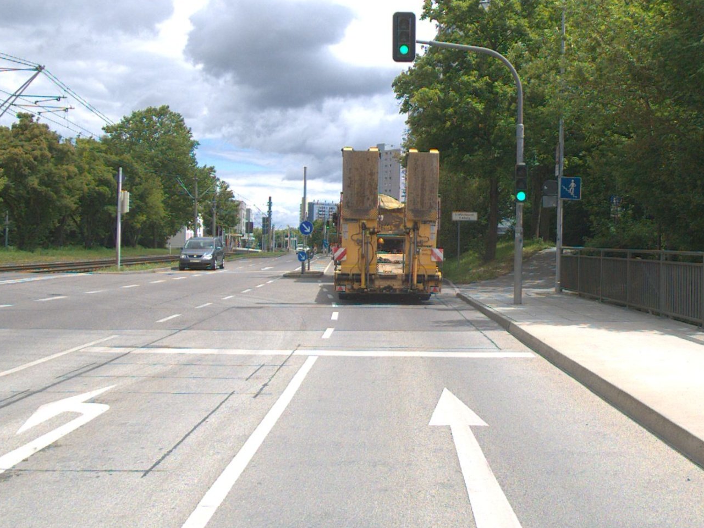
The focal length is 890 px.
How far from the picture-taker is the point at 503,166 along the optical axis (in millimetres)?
33219

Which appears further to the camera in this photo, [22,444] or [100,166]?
[100,166]

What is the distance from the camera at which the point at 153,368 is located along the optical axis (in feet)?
35.9

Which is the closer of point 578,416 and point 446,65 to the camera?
point 578,416

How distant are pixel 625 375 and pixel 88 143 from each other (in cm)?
6220

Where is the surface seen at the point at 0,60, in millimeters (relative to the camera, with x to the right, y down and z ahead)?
(-11563, -6399, 30240)

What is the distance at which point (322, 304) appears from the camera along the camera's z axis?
20.8 meters

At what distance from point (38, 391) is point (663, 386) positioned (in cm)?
625

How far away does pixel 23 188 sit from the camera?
183ft

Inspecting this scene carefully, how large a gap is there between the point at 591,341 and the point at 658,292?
4564mm

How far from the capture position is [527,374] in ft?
34.1

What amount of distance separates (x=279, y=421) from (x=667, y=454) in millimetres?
3241

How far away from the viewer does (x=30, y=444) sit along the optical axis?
277 inches

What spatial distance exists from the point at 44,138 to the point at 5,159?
9.26 ft

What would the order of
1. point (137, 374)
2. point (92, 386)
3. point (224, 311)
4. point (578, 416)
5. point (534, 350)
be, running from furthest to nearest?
point (224, 311) > point (534, 350) > point (137, 374) > point (92, 386) > point (578, 416)

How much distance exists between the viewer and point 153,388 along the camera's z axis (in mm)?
9608

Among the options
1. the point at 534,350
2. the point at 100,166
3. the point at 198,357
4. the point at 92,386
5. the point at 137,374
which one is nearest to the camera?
the point at 92,386

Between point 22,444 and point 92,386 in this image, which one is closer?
point 22,444

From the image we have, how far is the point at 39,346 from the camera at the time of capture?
1300 centimetres

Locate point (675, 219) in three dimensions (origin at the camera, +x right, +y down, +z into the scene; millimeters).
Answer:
(7358, -968, 19706)

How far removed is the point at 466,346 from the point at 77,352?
5.46 metres

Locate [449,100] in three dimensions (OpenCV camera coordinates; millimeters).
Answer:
(3685, -5882, 33261)

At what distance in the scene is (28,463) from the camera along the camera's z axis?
6.34m
